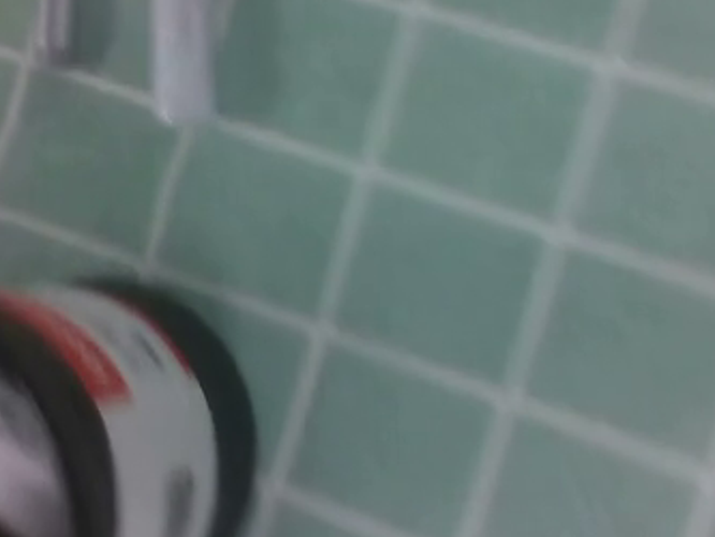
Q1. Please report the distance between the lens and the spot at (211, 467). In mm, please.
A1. Estimated at 289 millimeters.

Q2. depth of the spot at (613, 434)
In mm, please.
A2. Somewhere near 299 millimeters.

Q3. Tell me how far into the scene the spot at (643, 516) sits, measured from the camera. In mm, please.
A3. The camera is 297 millimeters from the spot at (643, 516).

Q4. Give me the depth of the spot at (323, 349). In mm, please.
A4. That's 316 millimeters.

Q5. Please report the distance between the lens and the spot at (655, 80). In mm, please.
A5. Estimated at 295 millimeters.

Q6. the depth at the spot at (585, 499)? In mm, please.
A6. Somewhere near 300 millimeters.

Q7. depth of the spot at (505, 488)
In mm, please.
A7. Estimated at 305 millimeters.

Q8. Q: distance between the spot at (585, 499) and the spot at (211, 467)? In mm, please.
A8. Close to 86 millimeters.

